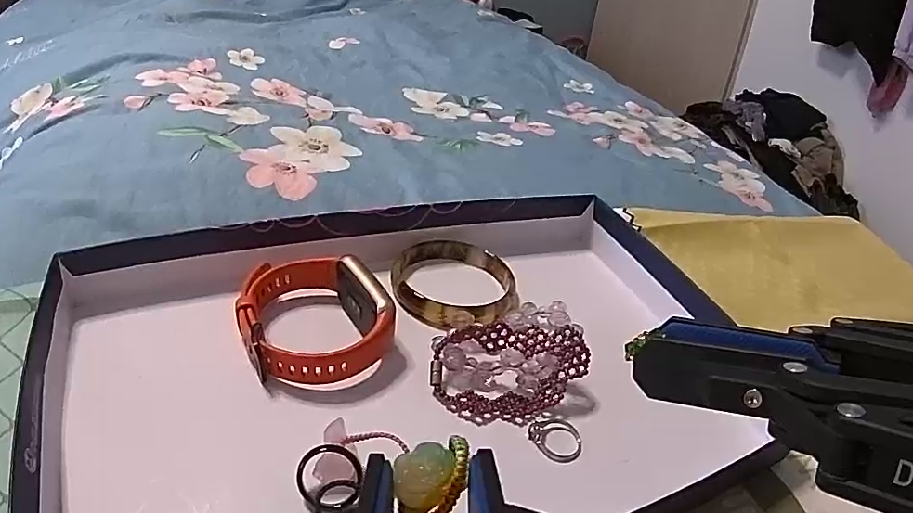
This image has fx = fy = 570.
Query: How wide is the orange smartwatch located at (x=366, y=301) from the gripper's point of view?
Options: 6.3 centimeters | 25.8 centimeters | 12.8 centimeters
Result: 6.3 centimeters
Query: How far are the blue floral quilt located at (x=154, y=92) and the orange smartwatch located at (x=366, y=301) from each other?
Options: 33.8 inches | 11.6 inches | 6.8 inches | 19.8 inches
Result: 19.8 inches
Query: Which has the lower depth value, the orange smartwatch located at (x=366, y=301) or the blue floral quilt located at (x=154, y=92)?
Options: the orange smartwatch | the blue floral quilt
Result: the orange smartwatch
